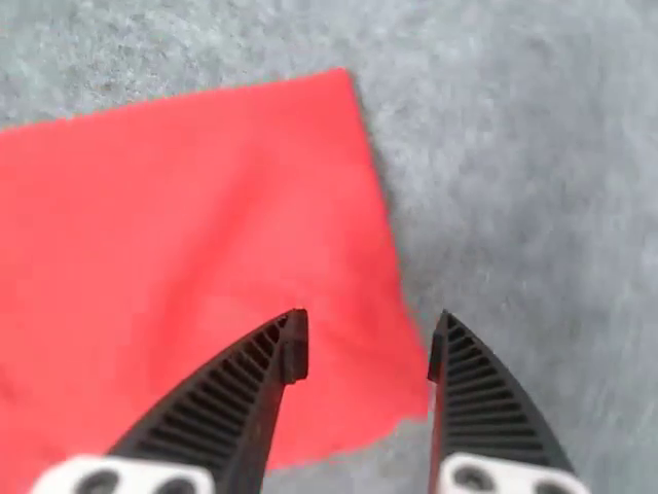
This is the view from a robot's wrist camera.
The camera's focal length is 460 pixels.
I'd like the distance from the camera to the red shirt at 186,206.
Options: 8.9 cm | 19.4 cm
19.4 cm
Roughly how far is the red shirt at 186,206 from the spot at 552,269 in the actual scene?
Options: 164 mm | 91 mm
164 mm
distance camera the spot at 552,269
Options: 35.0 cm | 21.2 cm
21.2 cm
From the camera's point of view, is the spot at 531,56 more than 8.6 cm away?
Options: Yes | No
Yes
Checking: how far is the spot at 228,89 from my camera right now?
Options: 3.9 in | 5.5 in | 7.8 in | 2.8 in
7.8 in
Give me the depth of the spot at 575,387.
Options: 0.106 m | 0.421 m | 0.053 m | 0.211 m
0.211 m
